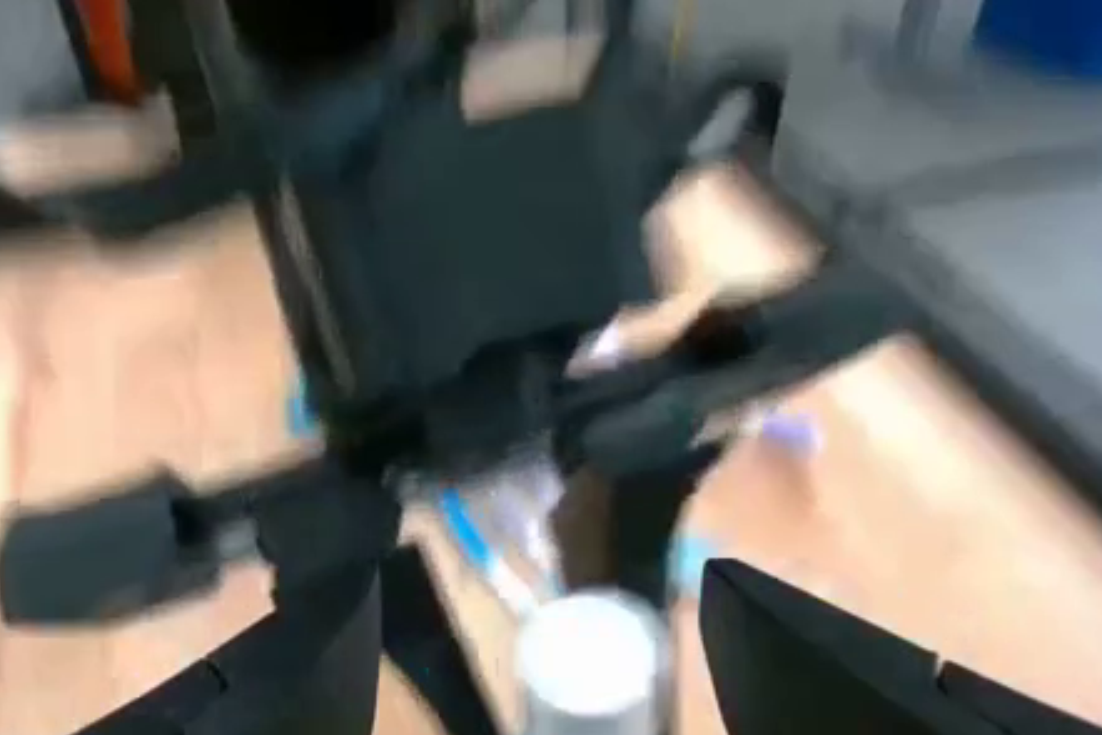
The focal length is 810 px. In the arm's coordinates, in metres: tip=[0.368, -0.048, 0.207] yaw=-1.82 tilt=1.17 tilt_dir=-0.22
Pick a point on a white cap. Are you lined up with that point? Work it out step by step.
White cap: at (594, 649)
Where the gripper would land if it went straight down: (540, 670)
Offset right in the picture ≈ 0.008 m
Offset up in the picture ≈ 0.003 m
Picture right, in the arm's axes = (cos(yaw), sin(yaw)) = (cos(-1.82), sin(-1.82)) = (-0.247, -0.969)
Picture up, in the arm's axes = (-sin(yaw), cos(yaw)) = (0.969, -0.247)
Move = offset right × picture right + offset up × picture up = 0.008 × (-0.247, -0.969) + 0.003 × (0.969, -0.247) = (0.001, -0.008) m
New position = tip + move = (0.368, -0.048) + (0.001, -0.008) = (0.369, -0.056) m
Length of the move = √(0.001² + (-0.008)²) = 0.008 m
Lined up (within 0.02 m)? 0.008 < 0.02, so yes
